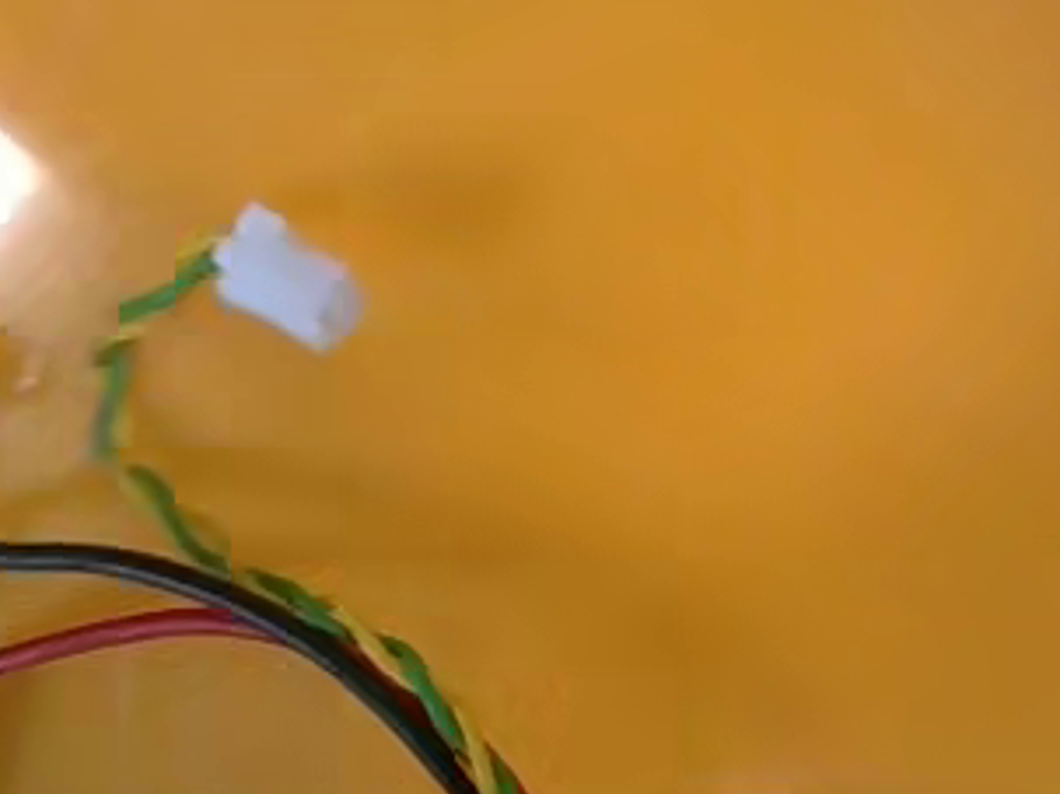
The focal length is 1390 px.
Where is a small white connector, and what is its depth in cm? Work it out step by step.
Location: (264, 267)
Edges: (226, 241), (351, 331)
Size in the image = sqrt((351 - 226)**2 + (331 - 241)**2) = 154 px
Real size ~ 1.0 cm
Distance from the camera = focal length * real size / size in the image = 1390 * 1.0 / 154 = 9.0 cm
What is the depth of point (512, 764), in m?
0.109
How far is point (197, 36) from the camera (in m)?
0.087
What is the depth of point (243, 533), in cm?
10.2
